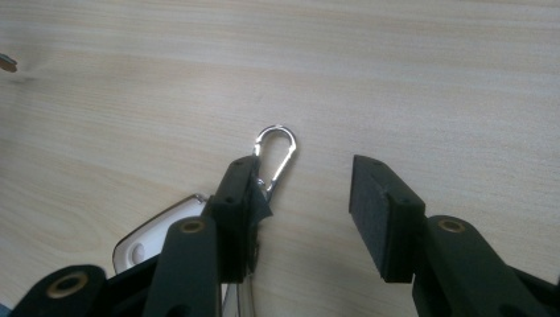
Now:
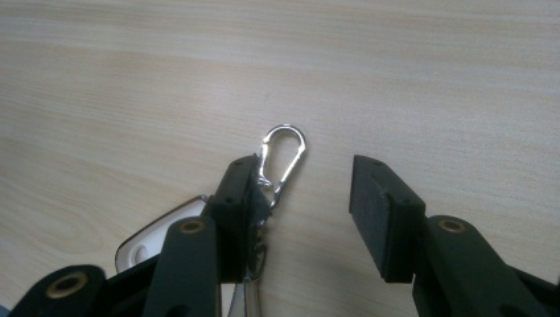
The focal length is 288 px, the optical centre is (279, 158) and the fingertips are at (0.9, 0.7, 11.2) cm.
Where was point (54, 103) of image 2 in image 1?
[52, 105]
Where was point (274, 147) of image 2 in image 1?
[266, 147]
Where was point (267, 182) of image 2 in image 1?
[259, 181]
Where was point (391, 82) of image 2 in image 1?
[379, 84]
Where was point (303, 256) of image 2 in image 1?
[295, 253]
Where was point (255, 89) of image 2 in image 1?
[248, 90]
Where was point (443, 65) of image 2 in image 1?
[427, 67]
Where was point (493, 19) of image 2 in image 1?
[474, 24]
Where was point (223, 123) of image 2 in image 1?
[217, 124]
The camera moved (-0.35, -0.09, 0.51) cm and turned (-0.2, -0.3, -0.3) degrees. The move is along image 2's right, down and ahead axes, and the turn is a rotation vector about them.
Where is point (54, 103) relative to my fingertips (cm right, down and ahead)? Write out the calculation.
In image 1: (52, 105)
Lens distortion: small
Corrected for the turn = (52, 105) rotated by (0.2, 0.3, 0.3) degrees = (55, 103)
Disparity in x = 55 - 54 = 1 px, too small to triangulate
Depth by eye ~ 22.1 cm
Right of the camera = (x - centre x) * depth / focal length = (54 - 279) * 22.1 / 288 = -17.3 cm
Down from the camera = (y - centre y) * depth / focal length = (103 - 158) * 22.1 / 288 = -4.2 cm
Offset = (right, down, depth) - fingertips = (-17.3, -4.2, 22.1) - (0.9, 0.7, 11.2) = (-18.2, -4.9, 10.9) cm
If I closed now, would that point be between the fingertips? no
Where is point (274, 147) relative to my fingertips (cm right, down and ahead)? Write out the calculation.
In image 1: (266, 147)
Lens distortion: small
Corrected for the turn = (266, 147) rotated by (0.2, 0.3, 0.3) degrees = (268, 146)
Disparity in x = 268 - 274 = -6 px, too small to triangulate
Depth by eye ~ 15.8 cm
Right of the camera = (x - centre x) * depth / focal length = (274 - 279) * 15.8 / 288 = -0.3 cm
Down from the camera = (y - centre y) * depth / focal length = (147 - 158) * 15.8 / 288 = -0.6 cm
Offset = (right, down, depth) - fingertips = (-0.3, -0.6, 15.8) - (0.9, 0.7, 11.2) = (-1.2, -1.3, 4.6) cm
If I closed now, would that point be between the fingertips? no
